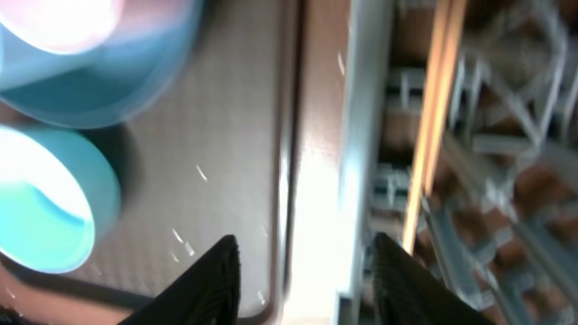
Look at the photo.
As seen from the camera, a string stretched from the pink cup located at 69,4 to the gripper would run in which direction, right or left? -> right
Someone ordered these by distance from the lens, farthest first: the light-blue cup located at 49,185, then the pink cup located at 69,4. Is that correct or wrong? -> correct
The light-blue cup located at 49,185 should sit in the middle of the final image. Adding canvas is not allowed, only trimming: which side, right or left? -> right
